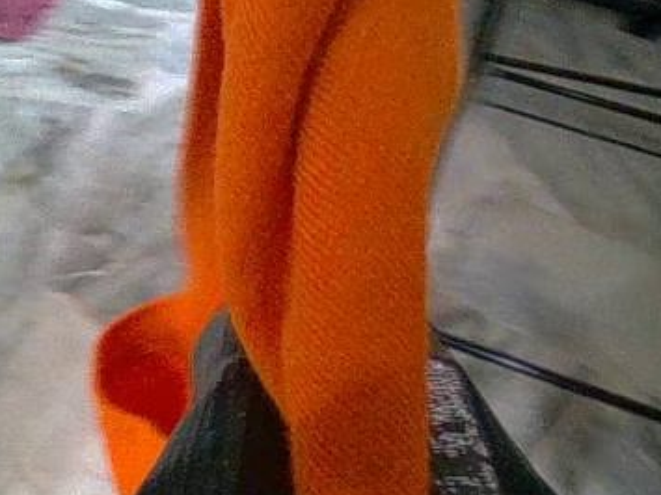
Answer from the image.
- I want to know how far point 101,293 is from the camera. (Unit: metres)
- 1.071 m
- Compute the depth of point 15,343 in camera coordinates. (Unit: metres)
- 0.979 m
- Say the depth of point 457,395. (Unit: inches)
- 2.8 in
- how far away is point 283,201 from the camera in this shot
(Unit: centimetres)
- 6.2 cm
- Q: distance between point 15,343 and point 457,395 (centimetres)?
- 101.2 cm
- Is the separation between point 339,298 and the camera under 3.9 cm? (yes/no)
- No
